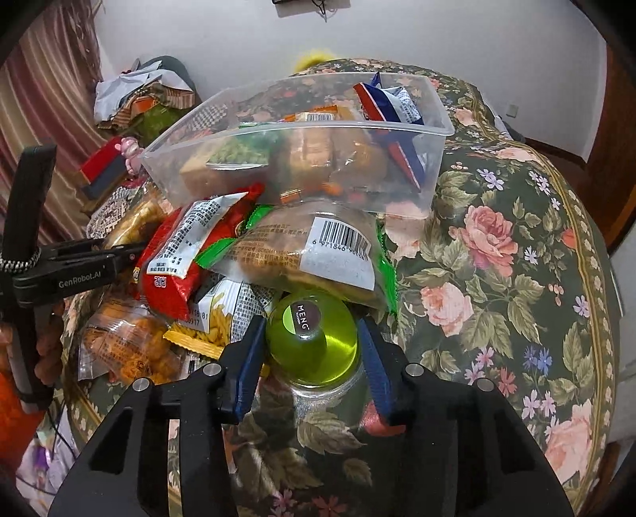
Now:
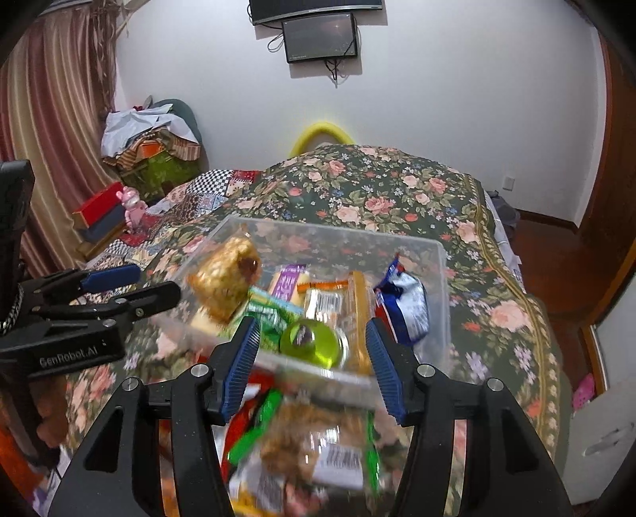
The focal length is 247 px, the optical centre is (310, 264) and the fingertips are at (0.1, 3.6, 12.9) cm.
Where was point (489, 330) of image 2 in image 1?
[497, 159]
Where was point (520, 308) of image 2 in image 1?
[526, 150]
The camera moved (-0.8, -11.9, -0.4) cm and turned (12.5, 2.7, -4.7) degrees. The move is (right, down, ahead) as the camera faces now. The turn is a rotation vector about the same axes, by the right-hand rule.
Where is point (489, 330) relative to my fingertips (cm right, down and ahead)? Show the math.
Match in image 1: (497, 159)
Lens distortion: too large to triangulate
Depth by eye ≈ 20.6 cm
Right of the camera ≈ 19.2 cm
Down from the camera ≈ 7.1 cm
From the fingertips = (right, down, depth) - fingertips = (19.2, 7.1, 20.6) - (0.1, 3.6, 12.9) = (19.1, 3.5, 7.7) cm
Between the fingers? no
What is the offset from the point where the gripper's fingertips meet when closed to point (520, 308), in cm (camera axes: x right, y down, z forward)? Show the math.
Match in image 1: (526, 150)
Lens distortion: too large to triangulate
Depth by eye ≈ 21.1 cm
Right of the camera ≈ 25.1 cm
Down from the camera ≈ 5.2 cm
From the fingertips = (right, down, depth) - fingertips = (25.1, 5.2, 21.1) - (0.1, 3.6, 12.9) = (25.0, 1.6, 8.2) cm
Between the fingers? no
